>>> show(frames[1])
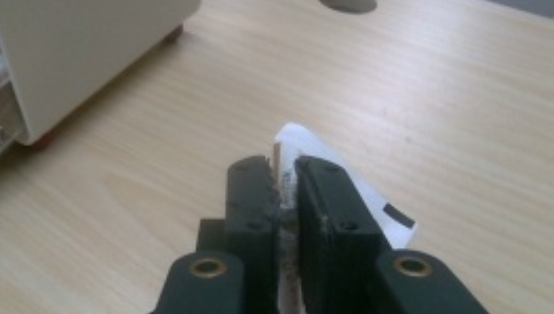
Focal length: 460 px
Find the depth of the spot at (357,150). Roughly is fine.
10 inches

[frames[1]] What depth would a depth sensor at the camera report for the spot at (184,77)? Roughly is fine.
11 inches

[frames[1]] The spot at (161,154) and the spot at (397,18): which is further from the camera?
the spot at (397,18)

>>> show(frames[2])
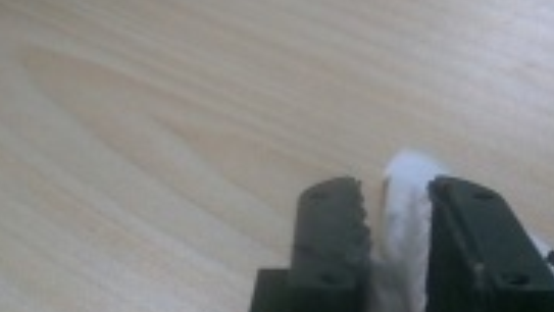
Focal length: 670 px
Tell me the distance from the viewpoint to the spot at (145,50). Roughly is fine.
7 inches

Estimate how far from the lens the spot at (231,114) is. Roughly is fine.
7 inches

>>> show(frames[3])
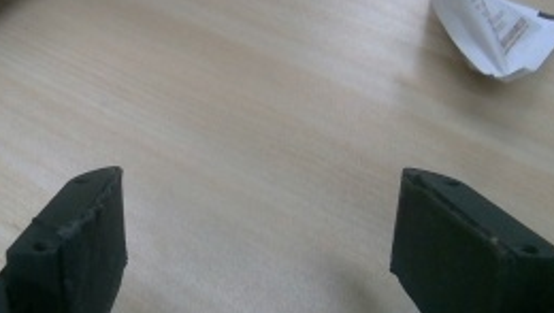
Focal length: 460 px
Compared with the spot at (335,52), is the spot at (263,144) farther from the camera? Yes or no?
no

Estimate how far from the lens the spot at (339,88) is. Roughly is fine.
6 inches

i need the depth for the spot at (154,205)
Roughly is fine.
5 inches

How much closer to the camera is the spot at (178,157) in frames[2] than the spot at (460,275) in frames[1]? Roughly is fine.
2 inches

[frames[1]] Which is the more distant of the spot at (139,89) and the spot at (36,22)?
the spot at (139,89)

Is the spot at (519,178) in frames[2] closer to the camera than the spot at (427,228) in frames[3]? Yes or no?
no

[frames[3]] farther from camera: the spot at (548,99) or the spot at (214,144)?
the spot at (548,99)

